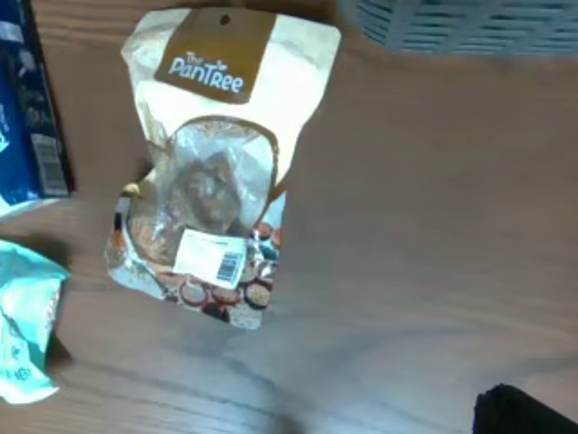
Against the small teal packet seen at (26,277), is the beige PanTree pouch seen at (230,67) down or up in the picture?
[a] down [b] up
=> b
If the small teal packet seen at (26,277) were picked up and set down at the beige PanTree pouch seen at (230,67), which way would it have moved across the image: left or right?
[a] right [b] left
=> a
